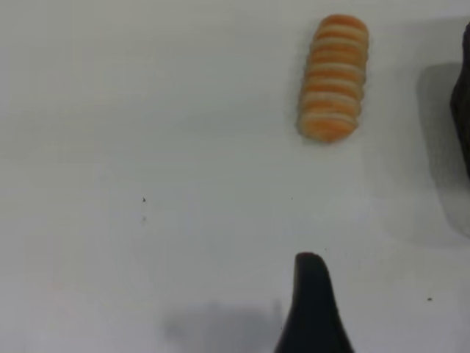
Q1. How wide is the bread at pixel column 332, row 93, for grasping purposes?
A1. about 61mm

